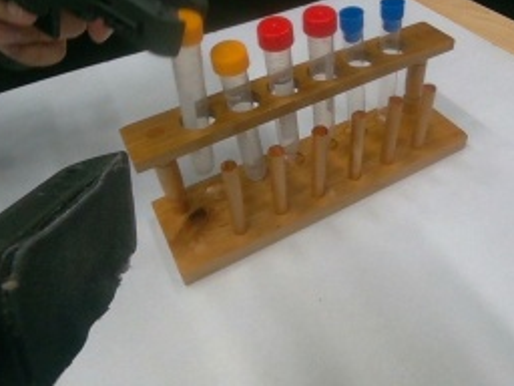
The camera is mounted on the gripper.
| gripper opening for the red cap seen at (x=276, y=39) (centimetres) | 1.9 |
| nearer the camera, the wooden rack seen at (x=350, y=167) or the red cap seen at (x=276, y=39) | red cap |
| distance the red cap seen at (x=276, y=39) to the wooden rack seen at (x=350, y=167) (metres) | 0.112 |
